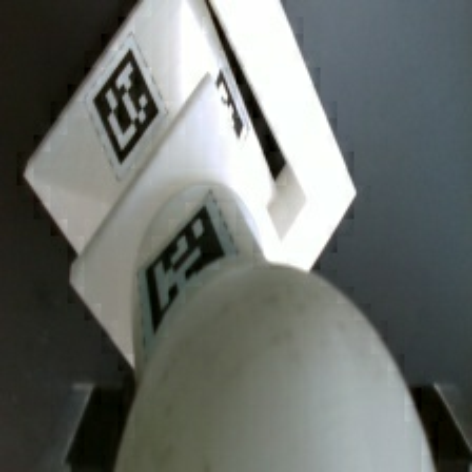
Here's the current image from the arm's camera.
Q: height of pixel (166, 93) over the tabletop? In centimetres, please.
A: Its height is 2.4 centimetres.
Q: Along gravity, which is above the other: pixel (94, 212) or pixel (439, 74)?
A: It's pixel (94, 212).
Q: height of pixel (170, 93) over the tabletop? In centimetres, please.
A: Its height is 2.4 centimetres.
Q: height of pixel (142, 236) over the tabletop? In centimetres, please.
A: Its height is 6.4 centimetres.
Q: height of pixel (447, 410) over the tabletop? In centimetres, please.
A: It's 12.4 centimetres up.
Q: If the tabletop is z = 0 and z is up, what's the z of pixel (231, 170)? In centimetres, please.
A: Its height is 6.4 centimetres.
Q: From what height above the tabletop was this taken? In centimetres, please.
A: The camera is at 16.4 centimetres.
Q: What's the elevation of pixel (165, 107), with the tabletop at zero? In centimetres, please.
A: Its height is 2.5 centimetres.
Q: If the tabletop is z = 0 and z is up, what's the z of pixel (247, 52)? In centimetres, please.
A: It's 3.1 centimetres up.
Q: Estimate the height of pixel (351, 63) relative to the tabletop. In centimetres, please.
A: It's 0.0 centimetres up.
